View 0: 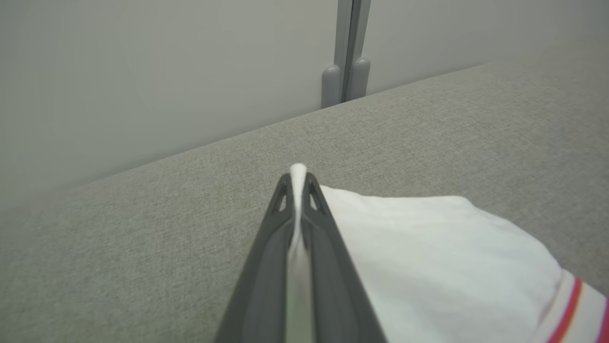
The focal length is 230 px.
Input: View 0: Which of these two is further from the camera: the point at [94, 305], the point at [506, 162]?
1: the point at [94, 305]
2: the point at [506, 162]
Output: 2
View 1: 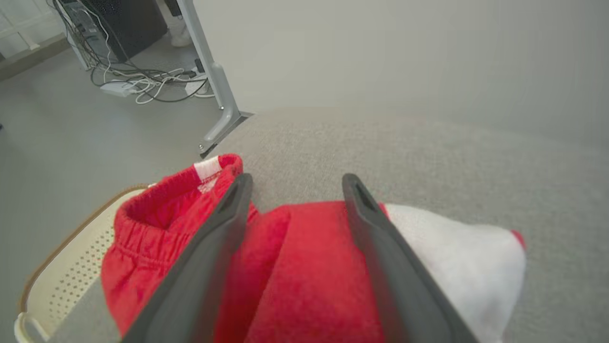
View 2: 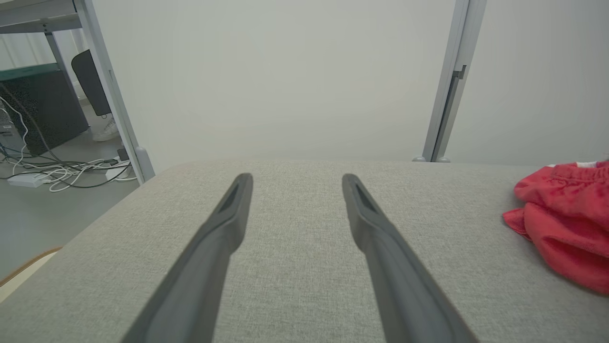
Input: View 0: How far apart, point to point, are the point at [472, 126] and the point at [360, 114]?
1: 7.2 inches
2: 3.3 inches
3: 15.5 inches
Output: 2
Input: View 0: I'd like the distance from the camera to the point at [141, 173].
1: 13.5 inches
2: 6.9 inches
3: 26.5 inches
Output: 2
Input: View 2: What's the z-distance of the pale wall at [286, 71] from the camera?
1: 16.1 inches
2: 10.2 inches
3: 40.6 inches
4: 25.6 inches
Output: 4
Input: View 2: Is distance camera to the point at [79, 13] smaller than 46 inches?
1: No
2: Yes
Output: 2
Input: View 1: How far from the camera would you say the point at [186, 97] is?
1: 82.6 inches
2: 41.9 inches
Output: 2
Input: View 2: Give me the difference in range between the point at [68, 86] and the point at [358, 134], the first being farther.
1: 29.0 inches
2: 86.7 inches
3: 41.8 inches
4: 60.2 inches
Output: 1
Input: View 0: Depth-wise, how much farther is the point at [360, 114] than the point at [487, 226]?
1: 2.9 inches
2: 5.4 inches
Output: 1
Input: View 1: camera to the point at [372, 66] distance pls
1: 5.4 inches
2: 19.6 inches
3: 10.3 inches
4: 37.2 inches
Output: 2
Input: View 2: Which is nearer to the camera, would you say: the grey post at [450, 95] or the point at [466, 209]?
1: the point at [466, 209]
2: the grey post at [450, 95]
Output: 1
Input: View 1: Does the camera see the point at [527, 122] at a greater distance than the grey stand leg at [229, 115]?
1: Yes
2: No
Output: 2
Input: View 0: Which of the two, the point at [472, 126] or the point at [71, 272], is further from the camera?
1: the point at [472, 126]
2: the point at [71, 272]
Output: 1
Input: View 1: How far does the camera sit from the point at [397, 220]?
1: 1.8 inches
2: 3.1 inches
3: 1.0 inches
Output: 2
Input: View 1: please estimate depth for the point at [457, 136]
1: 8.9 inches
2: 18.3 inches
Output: 1
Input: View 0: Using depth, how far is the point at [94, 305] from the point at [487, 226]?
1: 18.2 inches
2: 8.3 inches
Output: 2
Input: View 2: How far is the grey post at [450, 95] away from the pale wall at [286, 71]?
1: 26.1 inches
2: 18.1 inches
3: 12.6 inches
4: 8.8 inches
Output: 2
